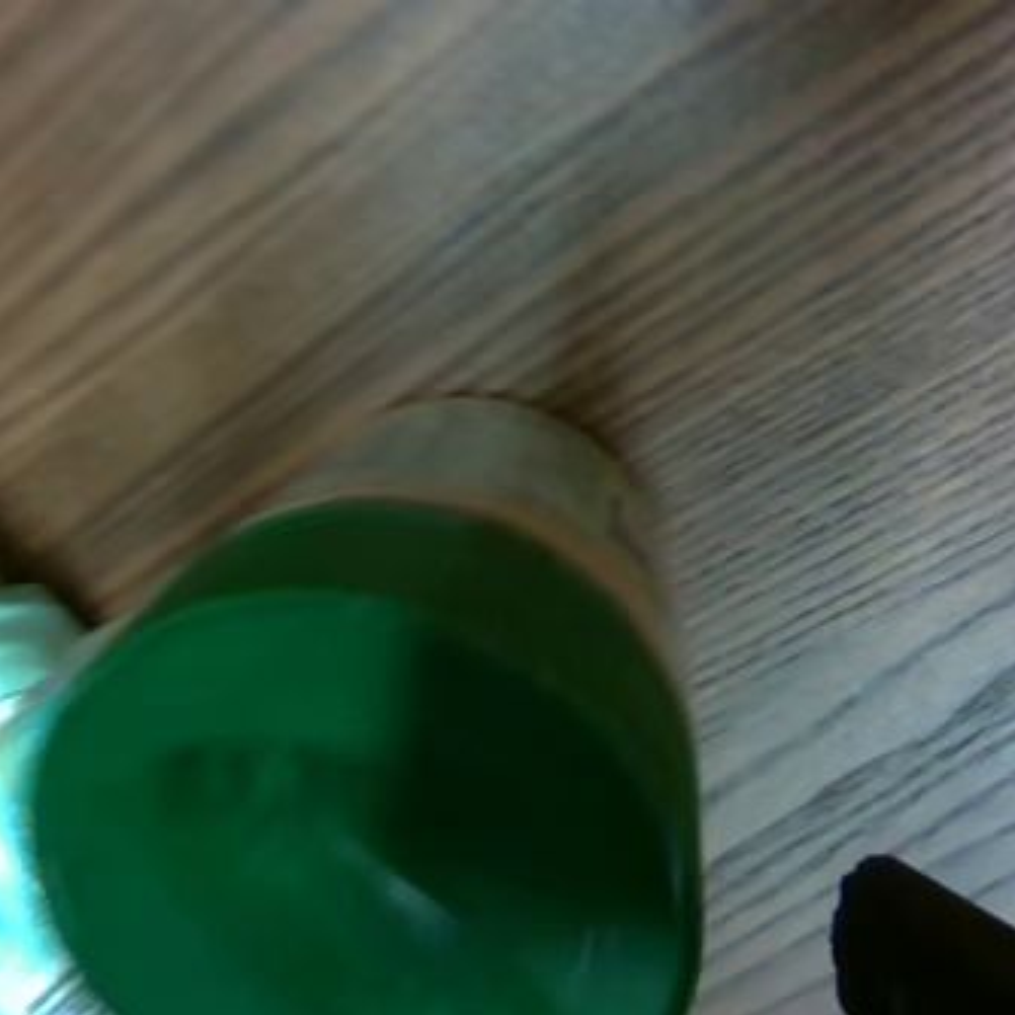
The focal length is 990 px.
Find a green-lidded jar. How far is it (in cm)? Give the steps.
Pixel: (369, 773)
Endpoints: (47, 746), (691, 746)
Apparent size = 691 − 47 = 644 px
True size ≈ 6.0 cm
Distance = focal length × true size / apparent size = 990 × 6.0 / 644 = 9.2 cm
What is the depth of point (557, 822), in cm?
8.5
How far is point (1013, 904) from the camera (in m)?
0.17
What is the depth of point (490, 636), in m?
0.08
